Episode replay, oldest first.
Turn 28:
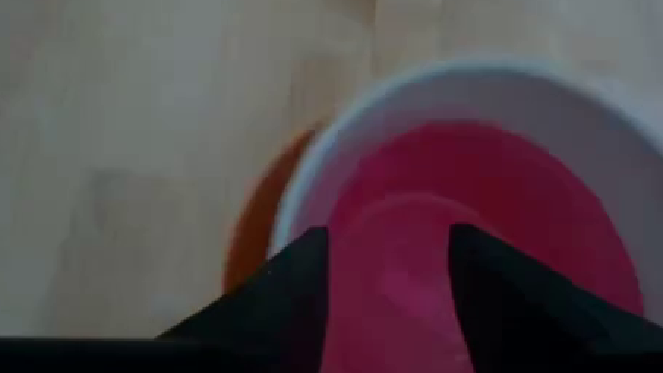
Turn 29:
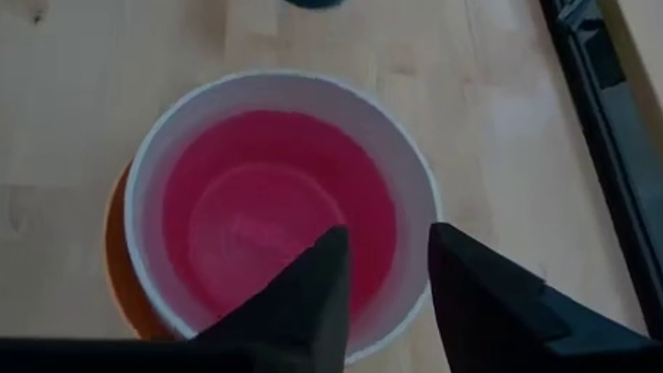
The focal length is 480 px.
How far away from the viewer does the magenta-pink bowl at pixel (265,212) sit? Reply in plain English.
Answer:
286 millimeters.
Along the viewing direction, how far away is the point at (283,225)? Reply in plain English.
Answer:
The point at (283,225) sits about 287 millimeters away.
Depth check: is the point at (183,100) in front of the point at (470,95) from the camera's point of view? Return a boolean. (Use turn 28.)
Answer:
false
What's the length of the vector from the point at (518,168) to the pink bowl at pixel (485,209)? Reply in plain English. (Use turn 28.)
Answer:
Straight line: 23 millimeters.
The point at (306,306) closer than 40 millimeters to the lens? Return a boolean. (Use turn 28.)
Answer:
false
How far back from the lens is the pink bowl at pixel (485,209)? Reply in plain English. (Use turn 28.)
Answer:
It's about 197 millimeters away.
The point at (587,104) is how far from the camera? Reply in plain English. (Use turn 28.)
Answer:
Roughly 163 millimeters from the viewpoint.
